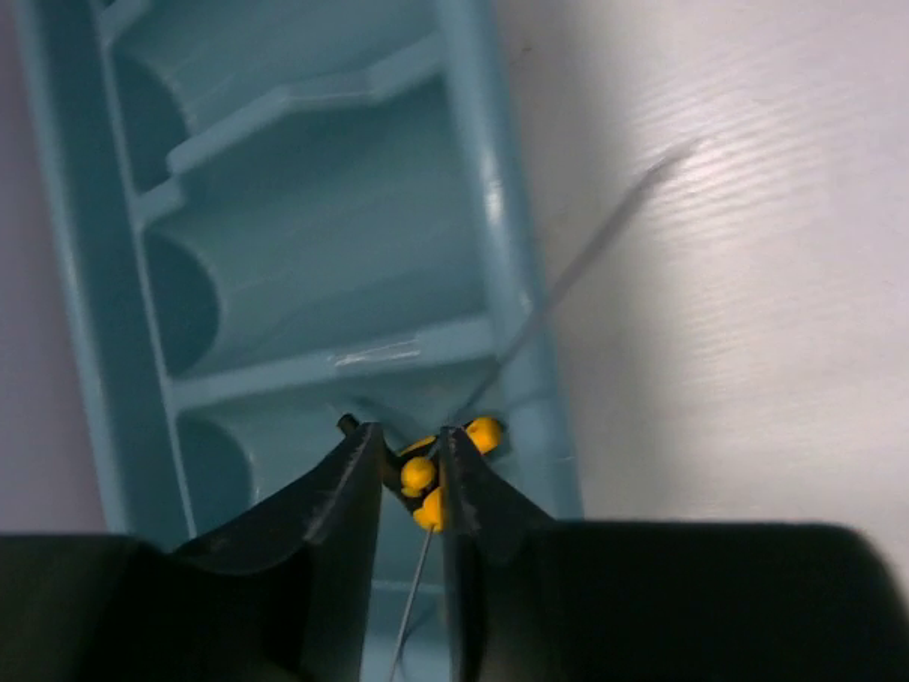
> Along the gripper's pointing direction, would the tray at (x=468, y=181) lie beyond a 0.2 m advance?
no
> For alignment with the tray at (x=468, y=181), would you move the gripper left or right?
right
